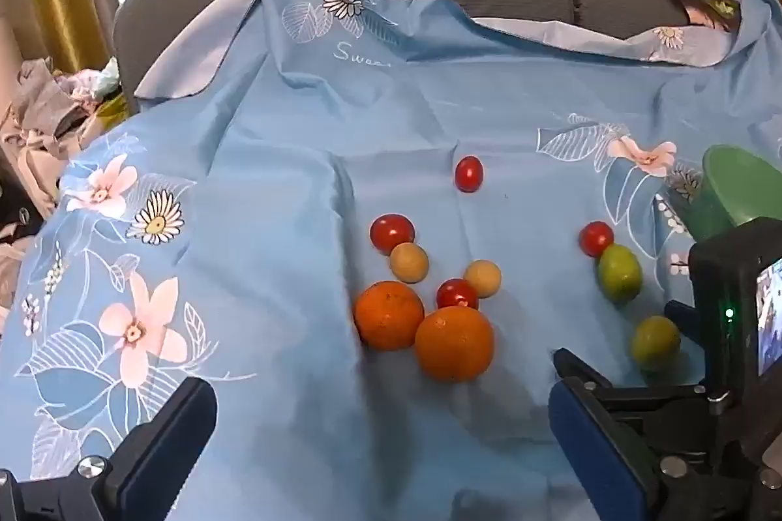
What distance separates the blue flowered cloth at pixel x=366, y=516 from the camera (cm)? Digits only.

17

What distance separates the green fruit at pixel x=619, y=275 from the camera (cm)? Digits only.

25

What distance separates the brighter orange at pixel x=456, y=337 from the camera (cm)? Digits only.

21

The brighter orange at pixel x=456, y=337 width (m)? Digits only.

0.04

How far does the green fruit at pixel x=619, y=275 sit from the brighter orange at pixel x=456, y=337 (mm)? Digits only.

135

